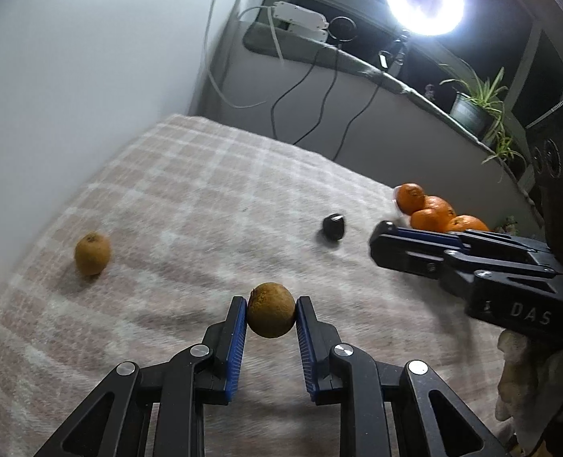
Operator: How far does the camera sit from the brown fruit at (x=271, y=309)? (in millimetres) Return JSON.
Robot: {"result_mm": 108}
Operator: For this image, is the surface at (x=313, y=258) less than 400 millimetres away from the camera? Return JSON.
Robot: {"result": true}
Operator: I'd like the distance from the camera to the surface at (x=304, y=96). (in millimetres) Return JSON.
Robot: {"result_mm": 540}
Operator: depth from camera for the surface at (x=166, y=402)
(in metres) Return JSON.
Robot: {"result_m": 0.05}
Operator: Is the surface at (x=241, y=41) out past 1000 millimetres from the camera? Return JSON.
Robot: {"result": false}
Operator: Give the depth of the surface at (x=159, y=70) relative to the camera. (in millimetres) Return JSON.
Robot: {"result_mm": 271}
